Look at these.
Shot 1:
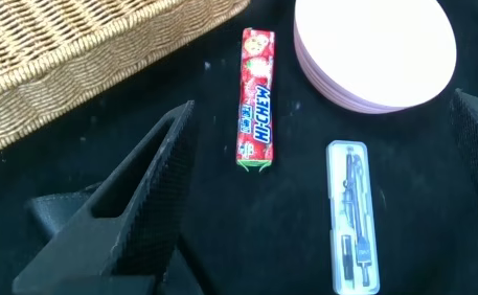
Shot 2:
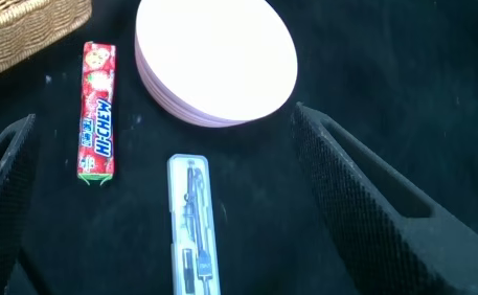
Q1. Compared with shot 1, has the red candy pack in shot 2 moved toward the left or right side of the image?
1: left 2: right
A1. 1: left

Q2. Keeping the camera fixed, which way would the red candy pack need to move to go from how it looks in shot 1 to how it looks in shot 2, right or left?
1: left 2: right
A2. 1: left

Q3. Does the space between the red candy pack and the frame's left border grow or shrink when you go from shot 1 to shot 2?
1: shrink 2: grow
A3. 1: shrink

